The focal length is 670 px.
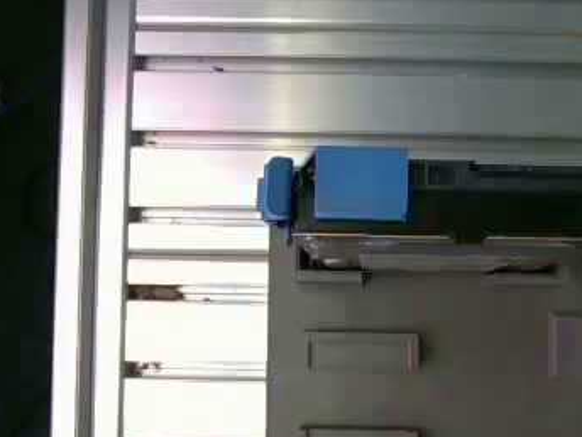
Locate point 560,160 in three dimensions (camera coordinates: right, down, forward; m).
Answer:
(0.140, -0.031, 0.338)

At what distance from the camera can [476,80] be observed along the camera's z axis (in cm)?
34.9

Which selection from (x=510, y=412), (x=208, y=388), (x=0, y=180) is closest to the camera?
(x=510, y=412)

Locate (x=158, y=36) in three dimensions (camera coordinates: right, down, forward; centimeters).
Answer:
(-6.8, -9.5, 37.1)

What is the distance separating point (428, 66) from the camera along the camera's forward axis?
354mm

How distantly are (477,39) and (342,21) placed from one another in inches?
2.82

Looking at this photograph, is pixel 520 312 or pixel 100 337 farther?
pixel 100 337

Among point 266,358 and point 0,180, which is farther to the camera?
point 0,180

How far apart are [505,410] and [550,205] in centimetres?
16.9

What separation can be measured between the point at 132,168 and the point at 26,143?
975mm

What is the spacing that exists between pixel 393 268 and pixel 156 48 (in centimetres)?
17.5

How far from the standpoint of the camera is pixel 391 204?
0.612 feet

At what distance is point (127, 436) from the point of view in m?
0.347

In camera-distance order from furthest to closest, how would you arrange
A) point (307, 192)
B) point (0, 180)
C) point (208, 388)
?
point (0, 180) → point (208, 388) → point (307, 192)

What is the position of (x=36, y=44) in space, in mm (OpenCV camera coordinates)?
(-448, -305, 1275)

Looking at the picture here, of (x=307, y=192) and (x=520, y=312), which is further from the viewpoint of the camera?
(x=520, y=312)

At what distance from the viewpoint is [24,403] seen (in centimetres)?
120.3

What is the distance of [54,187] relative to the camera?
124.0 cm

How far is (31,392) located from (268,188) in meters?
1.154

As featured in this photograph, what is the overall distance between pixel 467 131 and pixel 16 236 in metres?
1.058

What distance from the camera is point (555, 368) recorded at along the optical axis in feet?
1.039

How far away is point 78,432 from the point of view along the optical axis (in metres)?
0.349

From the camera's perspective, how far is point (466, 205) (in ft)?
0.618
